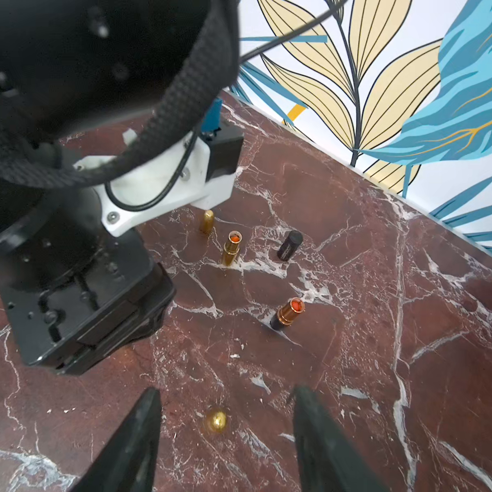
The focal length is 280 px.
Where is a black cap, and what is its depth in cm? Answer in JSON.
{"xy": [294, 240], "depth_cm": 36.5}
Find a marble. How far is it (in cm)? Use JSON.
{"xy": [408, 344], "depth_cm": 37.0}
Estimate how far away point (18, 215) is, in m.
0.10
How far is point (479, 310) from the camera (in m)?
0.42
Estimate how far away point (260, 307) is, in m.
0.36
